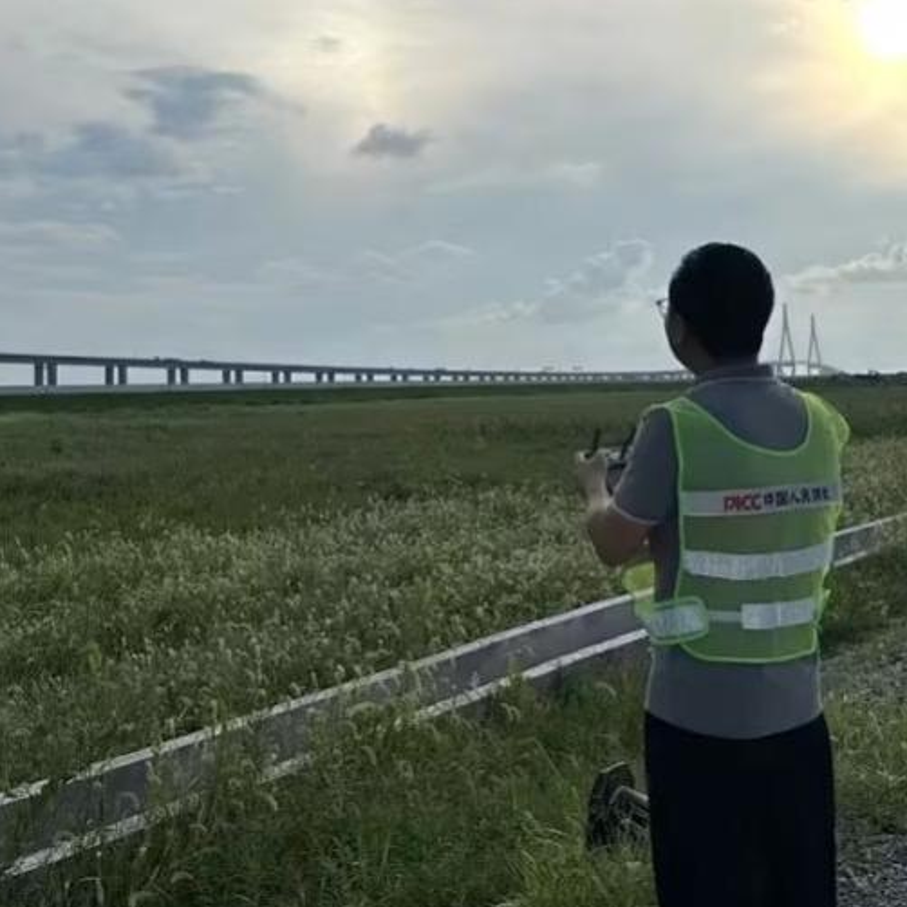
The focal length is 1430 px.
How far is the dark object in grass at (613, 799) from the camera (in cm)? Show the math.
Opposite edges: (617, 762), (617, 843)
Real size ≈ 27.0 cm
Apparent size = 843 − 762 = 81 px
Distance = focal length × real size ÷ apparent size = 1430 × 27.0 ÷ 81 = 476.7 cm
